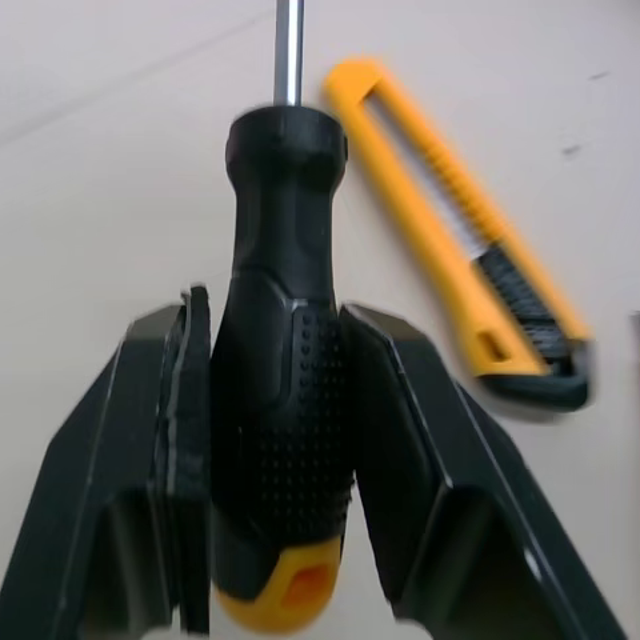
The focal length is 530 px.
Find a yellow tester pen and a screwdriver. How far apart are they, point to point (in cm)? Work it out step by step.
Yellow tester pen: pixel (523, 336), depth ≈ 15.5 cm
Screwdriver: pixel (279, 467), depth ≈ 7.7 cm
Difference across the image ≈ 7.8 cm
Depth difference = 15.5 - 7.7 = 7.8 cm
Distance = √(difference across the image² + depth difference²) = √(7.8² + 7.8²) = 11.0 cm
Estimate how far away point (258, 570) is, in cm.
7.9
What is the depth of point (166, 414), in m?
0.063
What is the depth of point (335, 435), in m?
0.080
